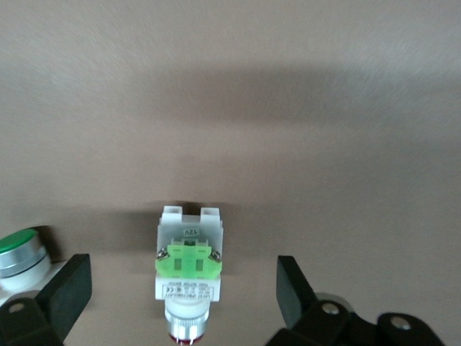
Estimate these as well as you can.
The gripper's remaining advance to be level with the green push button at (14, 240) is 2 centimetres.
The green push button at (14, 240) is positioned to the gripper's left.
